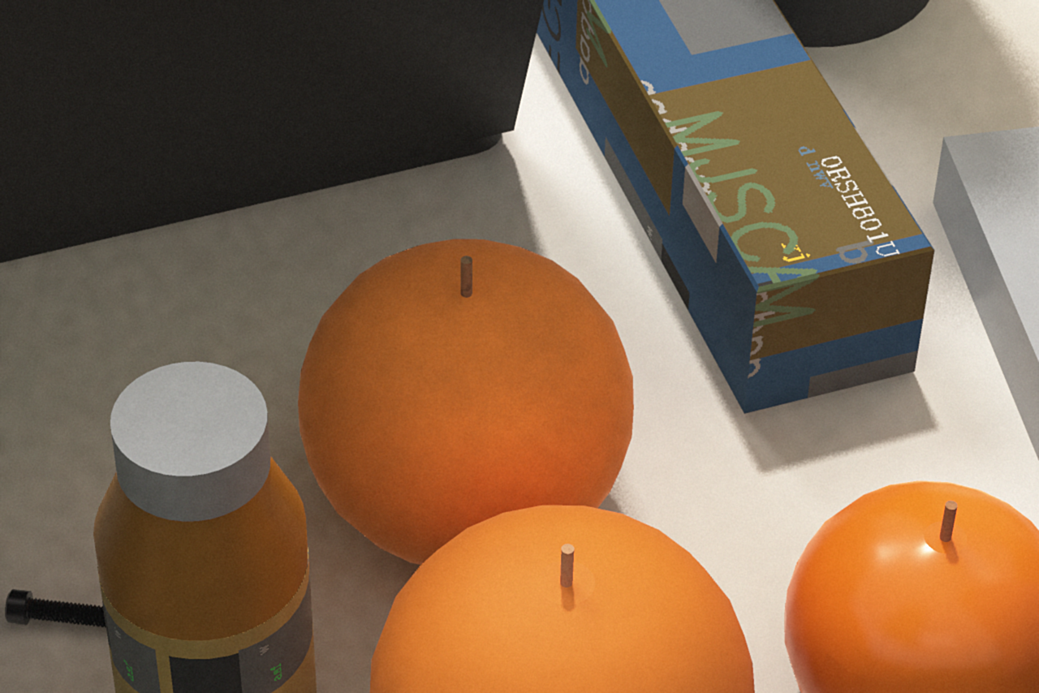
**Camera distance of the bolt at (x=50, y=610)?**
roughly 635 mm

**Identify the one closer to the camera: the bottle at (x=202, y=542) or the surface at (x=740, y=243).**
the bottle at (x=202, y=542)

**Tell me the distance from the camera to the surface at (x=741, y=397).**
roughly 685 mm

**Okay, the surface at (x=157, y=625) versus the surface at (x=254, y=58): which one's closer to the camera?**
the surface at (x=157, y=625)

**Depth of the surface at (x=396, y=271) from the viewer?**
roughly 625 mm

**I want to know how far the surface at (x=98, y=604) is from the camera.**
roughly 643 mm

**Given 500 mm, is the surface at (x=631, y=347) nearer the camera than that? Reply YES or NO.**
NO

